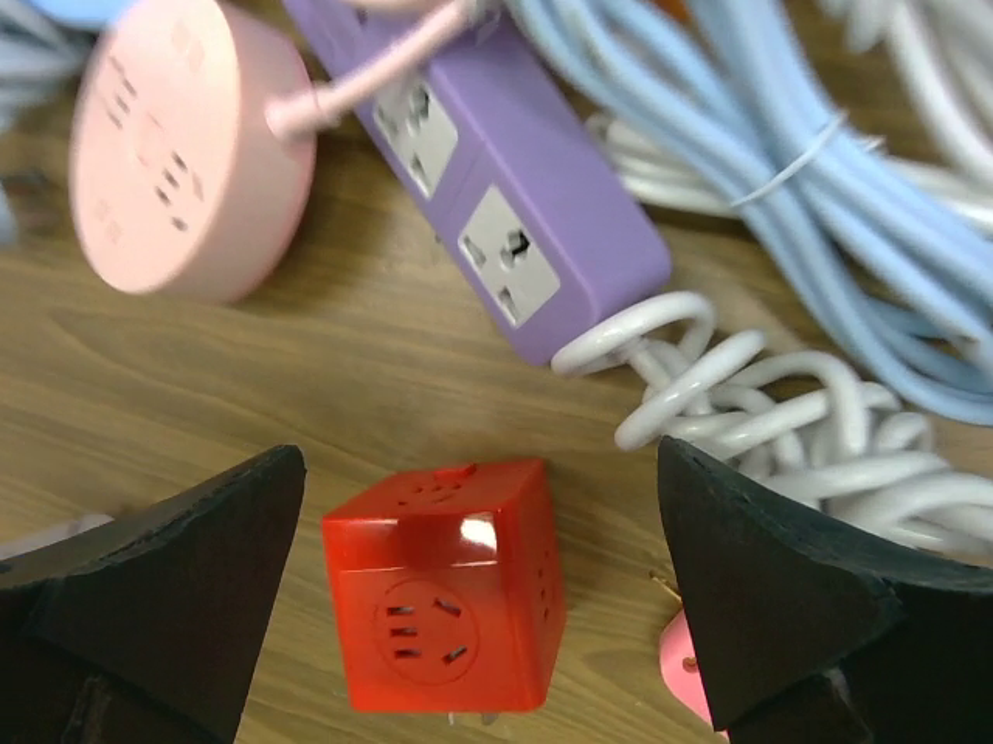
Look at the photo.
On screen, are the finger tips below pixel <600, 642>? nope
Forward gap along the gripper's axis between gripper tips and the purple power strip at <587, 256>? 4.6cm
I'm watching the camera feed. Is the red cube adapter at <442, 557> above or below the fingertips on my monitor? below
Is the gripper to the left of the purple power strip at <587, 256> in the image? yep
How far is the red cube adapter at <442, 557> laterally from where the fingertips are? left: 1.0cm
